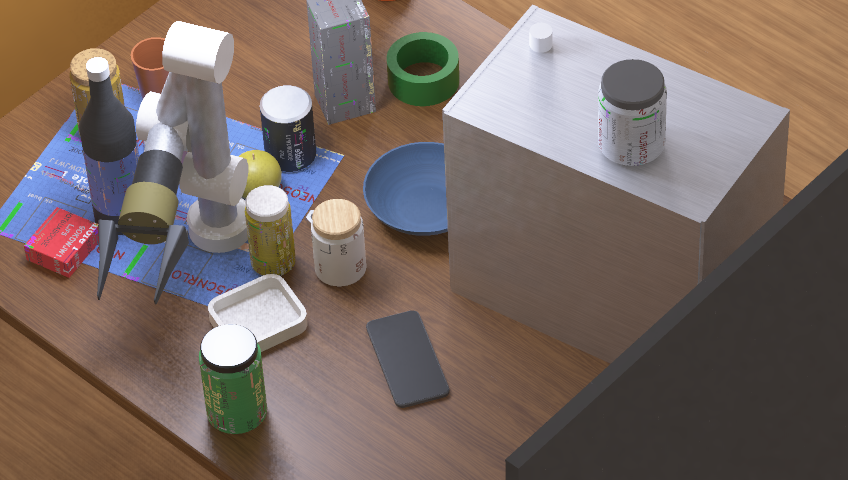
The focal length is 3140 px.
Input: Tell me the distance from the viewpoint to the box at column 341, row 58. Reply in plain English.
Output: 4.46m from the camera.
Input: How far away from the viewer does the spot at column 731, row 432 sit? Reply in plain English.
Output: Roughly 3.96m.
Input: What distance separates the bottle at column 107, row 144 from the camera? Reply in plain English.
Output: That's 4.29m.
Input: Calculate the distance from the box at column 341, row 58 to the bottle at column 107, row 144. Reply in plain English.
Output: Looks like 0.38m.
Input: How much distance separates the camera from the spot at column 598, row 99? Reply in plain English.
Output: The depth is 3.96m.
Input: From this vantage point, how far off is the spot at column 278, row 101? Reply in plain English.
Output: Close to 4.43m.
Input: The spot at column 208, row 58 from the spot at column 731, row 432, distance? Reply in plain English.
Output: The distance is about 0.84m.
